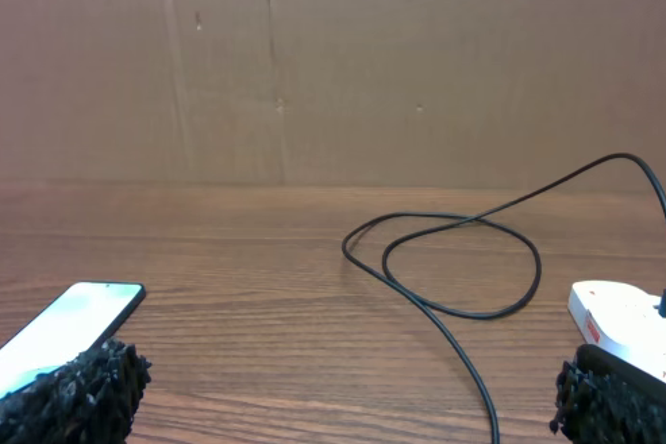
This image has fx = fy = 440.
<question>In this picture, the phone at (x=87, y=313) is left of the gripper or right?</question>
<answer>Left for the phone at (x=87, y=313).</answer>
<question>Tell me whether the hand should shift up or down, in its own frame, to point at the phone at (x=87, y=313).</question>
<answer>Go down.</answer>
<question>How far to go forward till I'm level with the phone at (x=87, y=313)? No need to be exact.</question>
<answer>About 23 centimetres along the axis.</answer>
